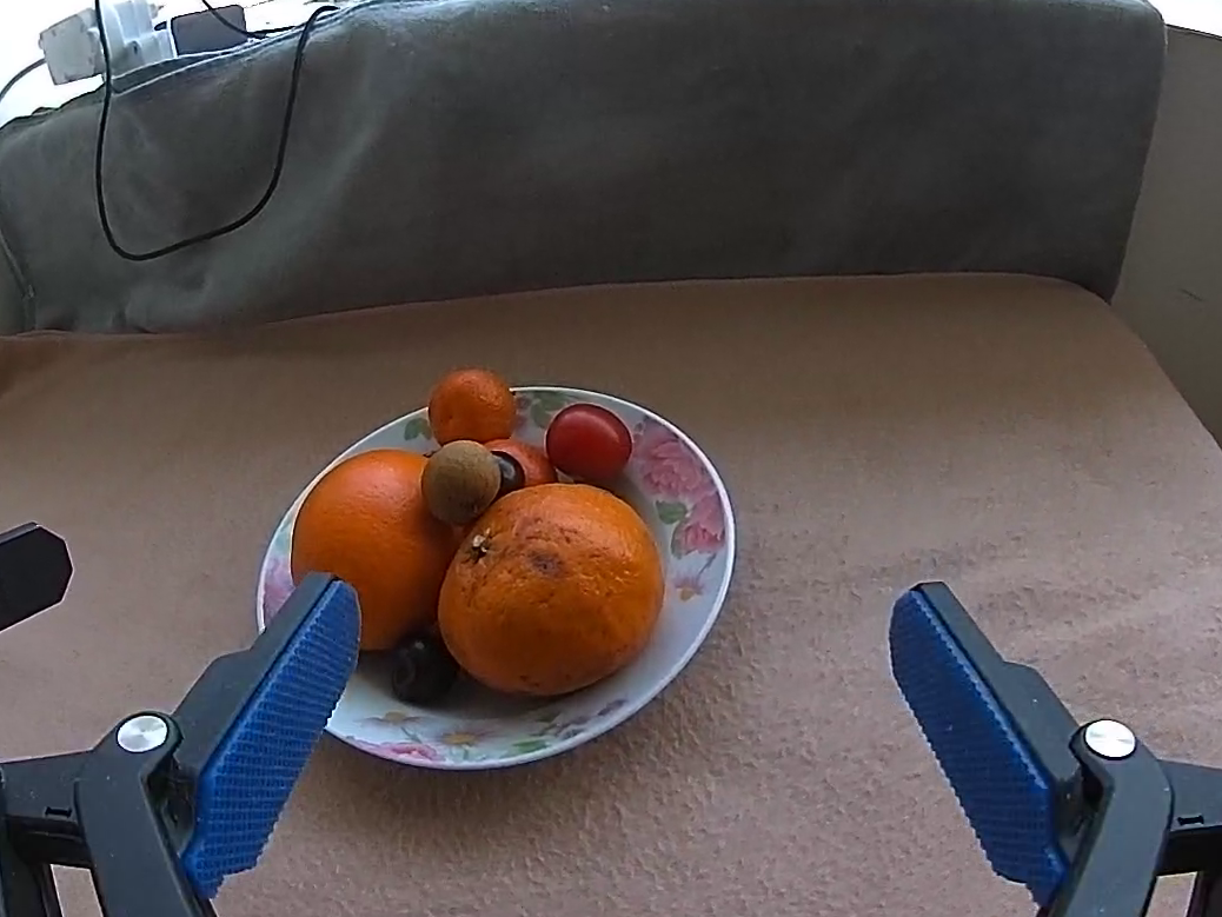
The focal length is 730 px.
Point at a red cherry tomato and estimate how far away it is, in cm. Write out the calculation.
Pixel: (589, 440)
Endpoints: (549, 424), (628, 463)
Size in pixels = √((628 − 549)² + (463 − 424)²) = 88 px
Physical size ≈ 3.5 cm
Depth = focal length × physical size ÷ size in pixels = 730 × 3.5 ÷ 88 = 29.0 cm
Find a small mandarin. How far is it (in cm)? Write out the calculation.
Pixel: (471, 407)
Endpoints: (429, 407), (518, 407)
Size in pixels = 518 − 429 = 89 px
Physical size ≈ 3.8 cm
Depth = focal length × physical size ÷ size in pixels = 730 × 3.8 ÷ 89 = 31.2 cm
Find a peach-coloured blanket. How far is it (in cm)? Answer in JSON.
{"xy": [851, 470], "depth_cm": 30.4}
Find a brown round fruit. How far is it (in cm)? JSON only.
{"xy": [459, 482], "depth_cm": 22.8}
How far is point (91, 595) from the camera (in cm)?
28.5
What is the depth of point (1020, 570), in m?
0.24
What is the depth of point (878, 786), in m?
0.19
